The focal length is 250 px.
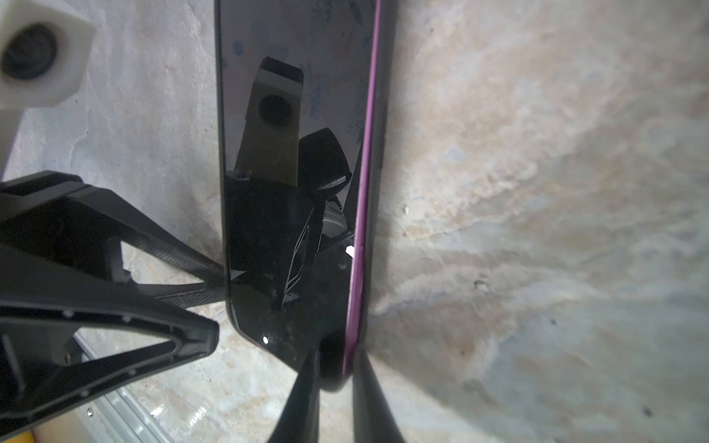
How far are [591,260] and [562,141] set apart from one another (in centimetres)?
3.1

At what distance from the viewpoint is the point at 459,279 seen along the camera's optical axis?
0.083 m

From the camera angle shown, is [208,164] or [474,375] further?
[208,164]

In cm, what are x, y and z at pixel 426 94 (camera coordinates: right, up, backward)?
(2.8, 3.7, -7.8)

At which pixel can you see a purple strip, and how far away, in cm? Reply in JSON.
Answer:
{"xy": [365, 192], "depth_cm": 8.4}

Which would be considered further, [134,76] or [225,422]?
[225,422]

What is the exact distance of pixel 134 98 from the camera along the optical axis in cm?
14.7

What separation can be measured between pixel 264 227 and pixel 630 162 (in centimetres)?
11.2

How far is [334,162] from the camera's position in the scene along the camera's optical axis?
86 millimetres

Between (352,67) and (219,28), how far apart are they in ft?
0.202

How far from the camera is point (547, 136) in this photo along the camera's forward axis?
0.218 feet

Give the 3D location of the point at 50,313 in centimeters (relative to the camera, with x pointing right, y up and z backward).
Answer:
(-9.1, -2.7, -7.9)

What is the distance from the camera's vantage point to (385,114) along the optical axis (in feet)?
0.271

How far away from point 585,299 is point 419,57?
0.081 m

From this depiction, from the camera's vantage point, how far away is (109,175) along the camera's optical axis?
0.177 m

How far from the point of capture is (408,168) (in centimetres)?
8.4

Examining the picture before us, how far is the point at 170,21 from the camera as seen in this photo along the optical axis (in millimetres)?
122

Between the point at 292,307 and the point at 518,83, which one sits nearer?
the point at 518,83
